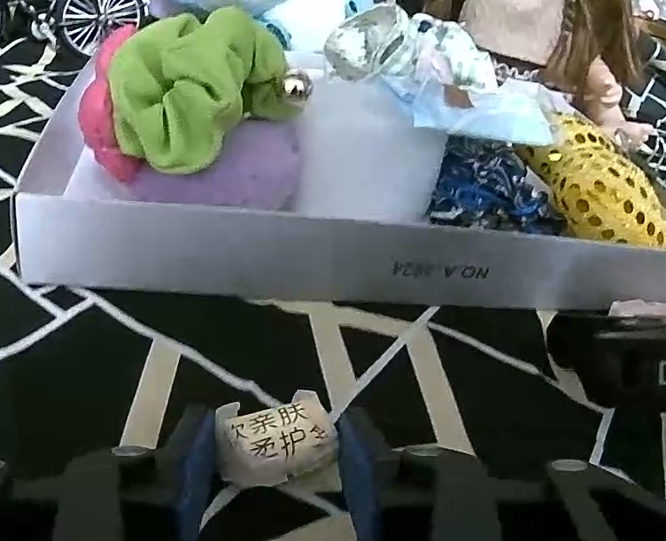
Tell me if the spot at pixel x=320, y=374 is beyond 12 centimeters from the camera.
A: Yes
B: No
Answer:
A
Distance of the spot at pixel x=483, y=264 from camera < 30 centimeters?
A: Yes
B: No
Answer:
A
Is the distance from the camera to the spot at pixel x=348, y=148 smaller than the distance from the camera to the spot at pixel x=429, y=43?
A: No
B: Yes
Answer:
B
How far would I have to move to get from the spot at pixel x=320, y=374 to the spot at pixel x=429, y=43 in a straight line?
A: 20.6 centimeters
B: 39.3 centimeters
C: 75.0 centimeters
D: 10.8 centimeters
Answer:
A
Hey, which is nearer the camera, the spot at pixel x=137, y=142 or the spot at pixel x=473, y=105?
A: the spot at pixel x=137, y=142
B: the spot at pixel x=473, y=105
Answer:
A
Give me the depth of the spot at pixel x=439, y=272.
A: 33.6 centimeters
B: 23.7 centimeters
C: 47.6 centimeters
D: 16.8 centimeters
Answer:
B
Now find how far the spot at pixel x=439, y=272 is from the spot at pixel x=473, y=105.
A: 2.5 centimeters
B: 3.6 centimeters
C: 5.3 centimeters
D: 7.8 centimeters
Answer:
D
